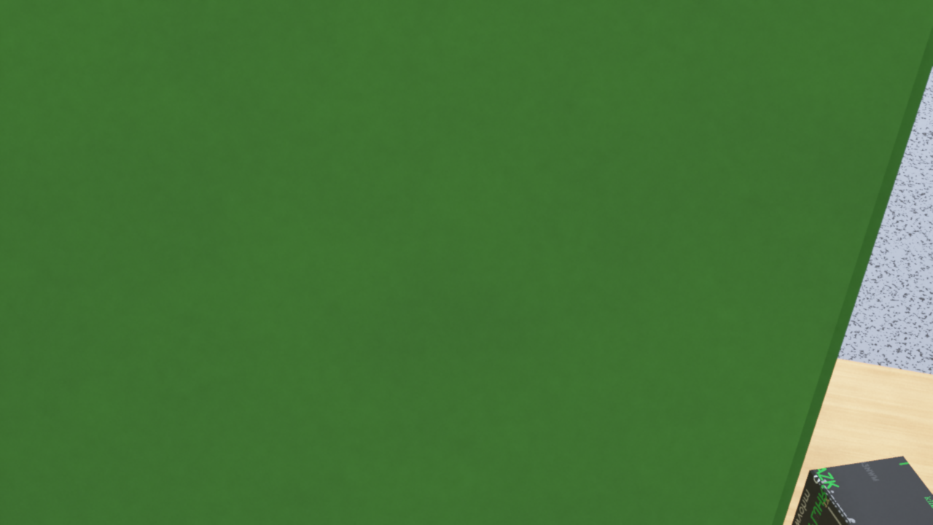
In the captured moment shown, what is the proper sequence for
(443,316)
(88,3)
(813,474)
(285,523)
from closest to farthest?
(88,3), (443,316), (285,523), (813,474)

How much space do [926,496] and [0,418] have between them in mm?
534

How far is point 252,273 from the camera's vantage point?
41.2 cm

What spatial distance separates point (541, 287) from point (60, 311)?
91mm

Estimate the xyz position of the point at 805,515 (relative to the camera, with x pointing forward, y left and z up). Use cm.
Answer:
(89.8, -13.7, -10.2)

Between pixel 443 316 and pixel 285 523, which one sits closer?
pixel 443 316

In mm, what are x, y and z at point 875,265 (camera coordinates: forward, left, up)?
(1120, -206, -2)

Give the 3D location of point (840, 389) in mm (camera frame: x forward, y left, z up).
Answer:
(1027, -173, -59)

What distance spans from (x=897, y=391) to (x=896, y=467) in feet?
0.447

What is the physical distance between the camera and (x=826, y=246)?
1.318ft

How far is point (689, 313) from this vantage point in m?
0.412

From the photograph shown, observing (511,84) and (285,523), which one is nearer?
(511,84)

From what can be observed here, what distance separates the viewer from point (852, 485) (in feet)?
2.912

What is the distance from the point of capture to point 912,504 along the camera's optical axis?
2.900 ft

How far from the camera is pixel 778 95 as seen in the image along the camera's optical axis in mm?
384

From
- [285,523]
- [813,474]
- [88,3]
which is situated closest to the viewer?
[88,3]

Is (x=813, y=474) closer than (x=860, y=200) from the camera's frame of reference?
No

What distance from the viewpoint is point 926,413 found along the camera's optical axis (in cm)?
102.3

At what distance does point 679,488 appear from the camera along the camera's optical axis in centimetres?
43.7

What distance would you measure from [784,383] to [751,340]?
12 millimetres

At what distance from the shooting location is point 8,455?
441 mm

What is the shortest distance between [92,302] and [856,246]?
0.467 ft

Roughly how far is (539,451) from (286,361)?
5.3 cm
